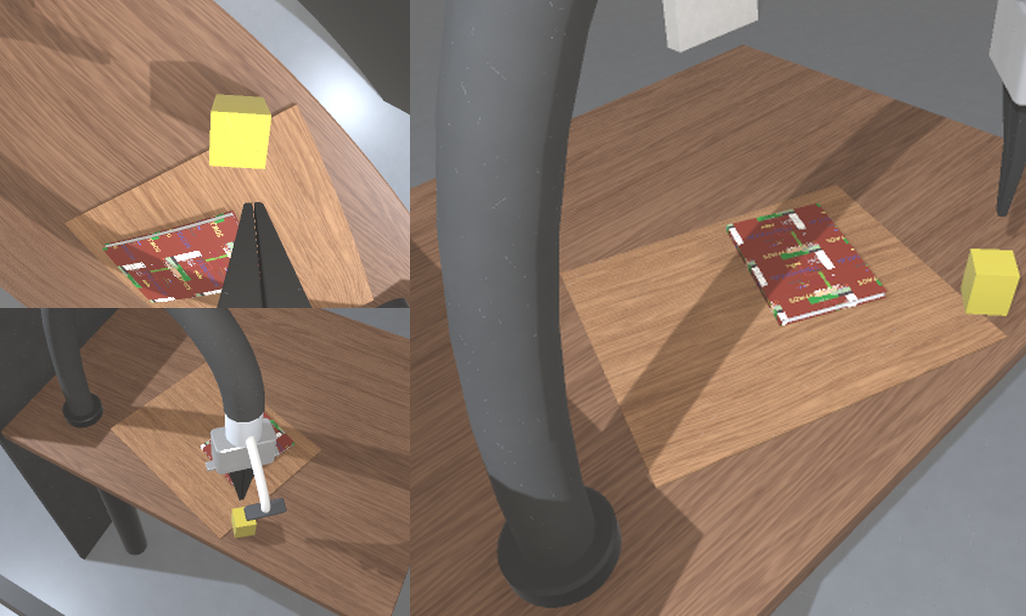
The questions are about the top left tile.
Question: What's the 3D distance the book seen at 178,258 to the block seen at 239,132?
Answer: 18.9 cm

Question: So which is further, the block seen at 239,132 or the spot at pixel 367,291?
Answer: the spot at pixel 367,291

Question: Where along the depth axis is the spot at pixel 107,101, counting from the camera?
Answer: 23.3 cm

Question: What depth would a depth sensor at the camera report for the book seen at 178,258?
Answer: 29.3 cm

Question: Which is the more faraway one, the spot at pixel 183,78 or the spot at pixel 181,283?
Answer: the spot at pixel 181,283

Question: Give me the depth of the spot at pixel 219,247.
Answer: 27.8 cm

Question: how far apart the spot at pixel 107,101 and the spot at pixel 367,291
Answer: 43.6 cm

